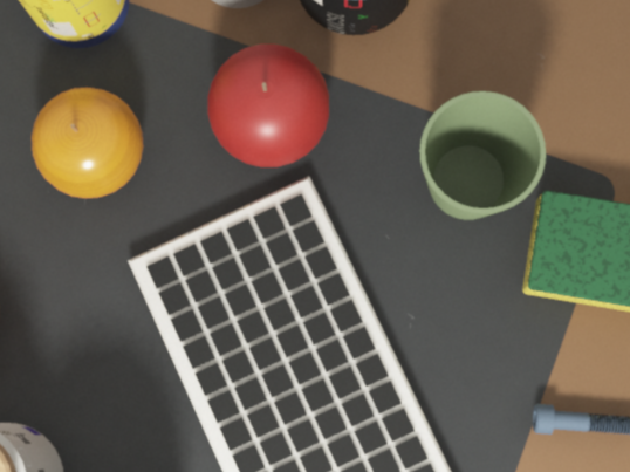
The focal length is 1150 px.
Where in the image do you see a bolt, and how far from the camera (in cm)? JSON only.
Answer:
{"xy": [582, 422], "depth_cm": 72.1}

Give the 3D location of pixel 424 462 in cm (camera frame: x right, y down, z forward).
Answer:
(6.9, 14.2, 72.0)

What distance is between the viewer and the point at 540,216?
0.733m

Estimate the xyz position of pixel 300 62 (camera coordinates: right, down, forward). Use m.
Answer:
(-0.009, -0.107, 0.717)

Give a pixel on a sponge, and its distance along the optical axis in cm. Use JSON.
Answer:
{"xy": [611, 254], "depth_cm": 72.7}

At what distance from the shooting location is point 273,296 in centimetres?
73.7

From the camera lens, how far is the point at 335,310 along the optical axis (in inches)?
28.91

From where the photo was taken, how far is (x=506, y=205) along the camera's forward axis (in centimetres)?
67.9

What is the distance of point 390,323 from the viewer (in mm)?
749

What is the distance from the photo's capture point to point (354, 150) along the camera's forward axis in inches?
30.28

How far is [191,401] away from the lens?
28.81 inches

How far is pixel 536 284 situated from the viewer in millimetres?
725

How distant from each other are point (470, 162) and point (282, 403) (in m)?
0.200
